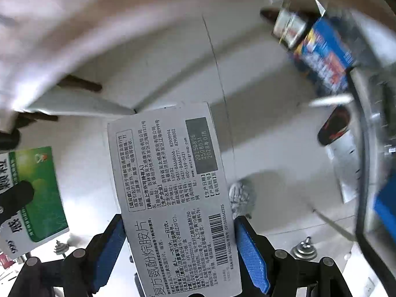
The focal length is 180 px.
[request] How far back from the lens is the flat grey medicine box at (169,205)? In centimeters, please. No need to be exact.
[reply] Approximately 12 centimeters
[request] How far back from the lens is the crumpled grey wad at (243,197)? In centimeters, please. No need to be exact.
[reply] Approximately 66 centimeters
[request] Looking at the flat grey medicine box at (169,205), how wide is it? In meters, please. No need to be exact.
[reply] Approximately 0.07 meters
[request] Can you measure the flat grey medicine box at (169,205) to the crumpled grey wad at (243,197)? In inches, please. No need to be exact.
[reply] Approximately 24 inches
